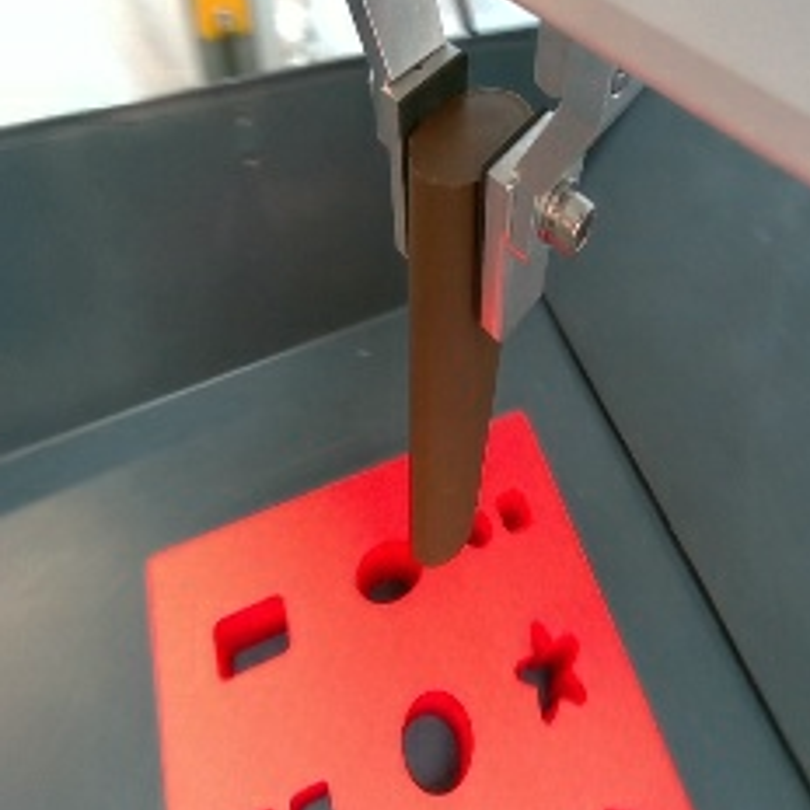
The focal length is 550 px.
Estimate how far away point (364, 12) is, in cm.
11.8
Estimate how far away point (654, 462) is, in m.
0.39
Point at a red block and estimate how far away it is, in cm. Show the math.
Pixel: (246, 738)
Endpoints: (166, 783), (610, 614)
Apparent size = sqrt((610 - 166)^2 + (783 - 614)^2) = 475 px
True size: about 22.9 cm
Distance = focal length * true size / apparent size = 550 * 22.9 / 475 = 26.5 cm
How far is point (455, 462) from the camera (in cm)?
18.5
